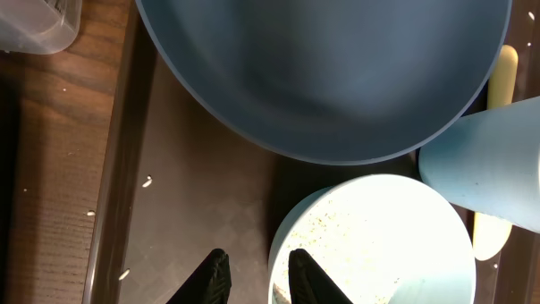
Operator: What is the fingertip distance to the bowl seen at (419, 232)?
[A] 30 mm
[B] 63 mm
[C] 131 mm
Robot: C
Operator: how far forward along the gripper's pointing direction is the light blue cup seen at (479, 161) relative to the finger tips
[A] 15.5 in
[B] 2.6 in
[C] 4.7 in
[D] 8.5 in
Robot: B
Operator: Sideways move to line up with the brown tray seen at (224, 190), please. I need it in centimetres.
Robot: 1.9 cm to the left
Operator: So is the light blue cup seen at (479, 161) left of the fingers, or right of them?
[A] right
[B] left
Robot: A
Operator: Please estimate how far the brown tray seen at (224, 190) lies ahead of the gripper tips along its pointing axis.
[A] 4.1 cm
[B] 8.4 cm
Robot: B
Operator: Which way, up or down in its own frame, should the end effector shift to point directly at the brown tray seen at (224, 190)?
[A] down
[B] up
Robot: A
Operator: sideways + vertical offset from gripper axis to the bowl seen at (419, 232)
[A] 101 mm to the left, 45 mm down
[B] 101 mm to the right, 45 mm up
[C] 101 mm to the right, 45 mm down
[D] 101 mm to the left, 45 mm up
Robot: C
